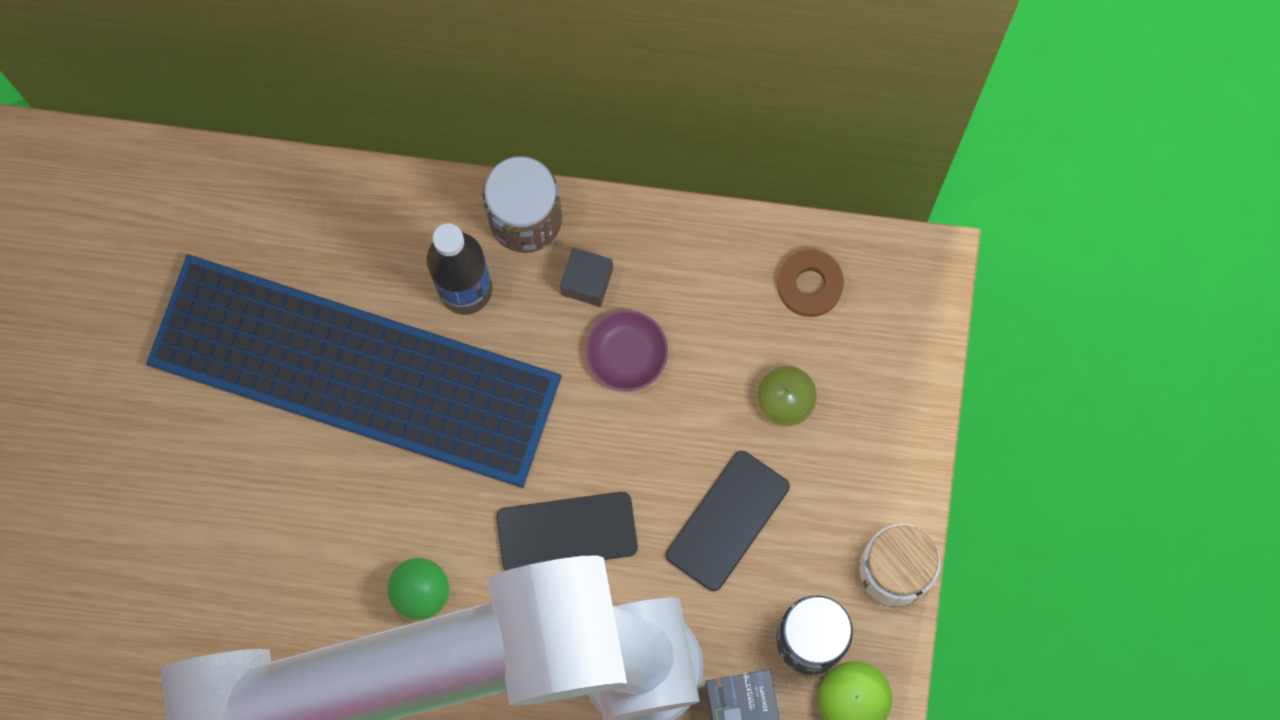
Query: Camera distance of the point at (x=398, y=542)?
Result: About 274 centimeters from the camera.
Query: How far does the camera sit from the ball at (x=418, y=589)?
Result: I'd estimate 266 centimeters.
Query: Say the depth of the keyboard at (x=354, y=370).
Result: The camera is 276 centimeters from the keyboard at (x=354, y=370).
